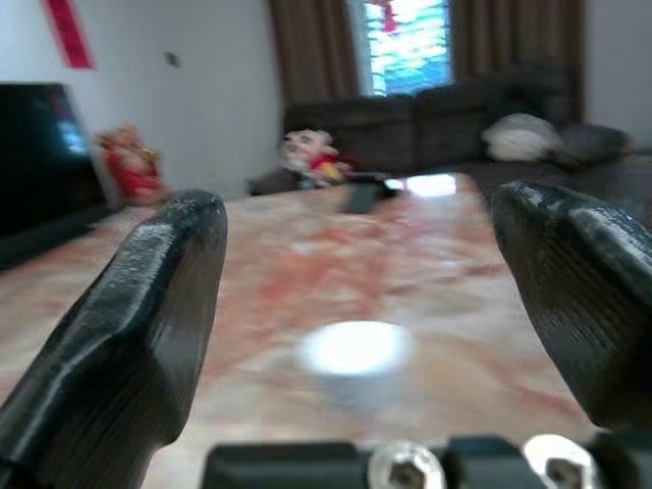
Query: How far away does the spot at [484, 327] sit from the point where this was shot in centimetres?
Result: approx. 35.1cm
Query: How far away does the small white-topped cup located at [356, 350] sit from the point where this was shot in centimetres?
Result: approx. 34.8cm
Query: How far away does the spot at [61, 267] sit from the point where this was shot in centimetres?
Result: approx. 80.9cm
